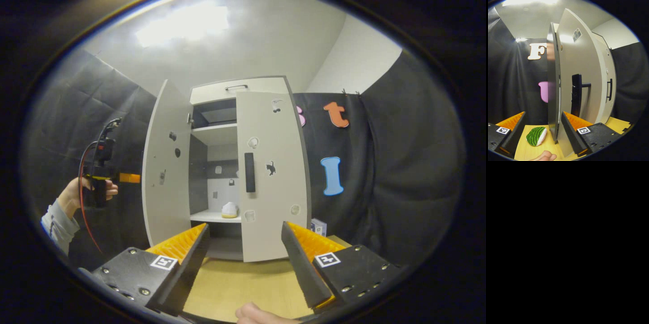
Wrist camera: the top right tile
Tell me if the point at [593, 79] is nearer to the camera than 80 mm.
nope
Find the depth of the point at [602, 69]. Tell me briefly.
122 mm from the camera.
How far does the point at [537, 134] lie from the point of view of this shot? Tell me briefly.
About 364 mm from the camera.
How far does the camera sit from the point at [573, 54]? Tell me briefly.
That's 211 mm.
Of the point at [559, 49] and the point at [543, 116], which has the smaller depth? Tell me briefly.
The point at [559, 49] is closer to the camera.
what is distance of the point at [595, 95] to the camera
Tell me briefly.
Depth: 136 mm.
